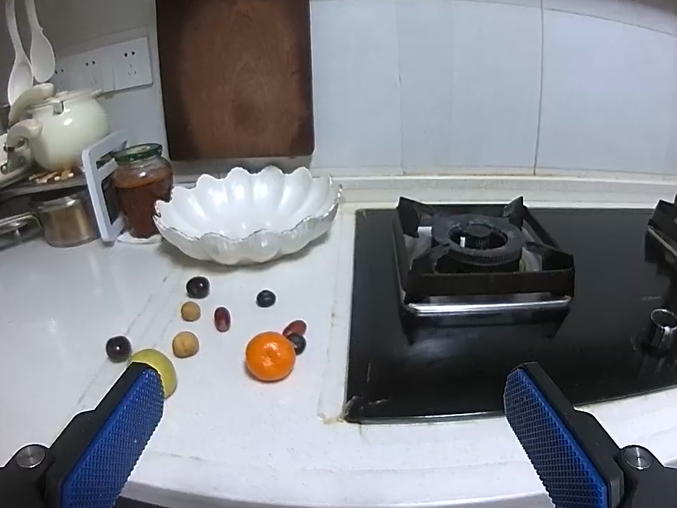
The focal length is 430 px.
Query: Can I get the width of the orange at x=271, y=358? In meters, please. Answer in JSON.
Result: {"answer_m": 0.045}
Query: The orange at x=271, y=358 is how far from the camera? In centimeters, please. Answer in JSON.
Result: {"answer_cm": 36.4}
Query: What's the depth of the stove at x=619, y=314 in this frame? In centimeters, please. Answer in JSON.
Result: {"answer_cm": 41.2}
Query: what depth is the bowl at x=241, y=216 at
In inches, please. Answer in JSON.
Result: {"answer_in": 27.6}
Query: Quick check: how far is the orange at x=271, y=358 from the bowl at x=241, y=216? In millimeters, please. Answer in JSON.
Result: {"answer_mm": 378}
